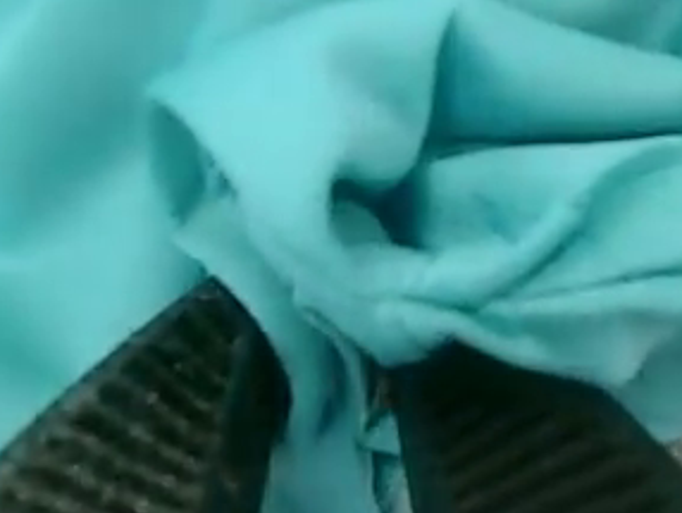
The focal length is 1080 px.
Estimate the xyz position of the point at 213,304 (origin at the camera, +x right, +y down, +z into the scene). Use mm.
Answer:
(-13, 5, 116)

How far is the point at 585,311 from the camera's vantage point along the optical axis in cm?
11.1

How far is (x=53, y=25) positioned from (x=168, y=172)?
0.82 inches

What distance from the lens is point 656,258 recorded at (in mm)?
110

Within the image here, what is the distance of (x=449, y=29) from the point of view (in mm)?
115

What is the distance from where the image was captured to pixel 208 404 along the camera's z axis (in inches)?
4.09

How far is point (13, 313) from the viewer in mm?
127

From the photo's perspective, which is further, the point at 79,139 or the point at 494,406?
the point at 79,139

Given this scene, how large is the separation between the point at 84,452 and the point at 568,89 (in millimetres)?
61

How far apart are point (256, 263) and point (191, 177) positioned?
1.4 cm

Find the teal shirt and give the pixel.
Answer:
(561, 189)

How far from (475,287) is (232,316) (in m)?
0.026

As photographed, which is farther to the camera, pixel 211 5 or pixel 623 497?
pixel 211 5

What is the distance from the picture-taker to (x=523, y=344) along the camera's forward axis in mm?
110

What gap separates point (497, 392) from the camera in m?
0.106

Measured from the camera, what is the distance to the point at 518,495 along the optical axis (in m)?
0.093

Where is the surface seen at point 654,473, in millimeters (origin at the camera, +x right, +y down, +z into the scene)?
(26, 18, 93)
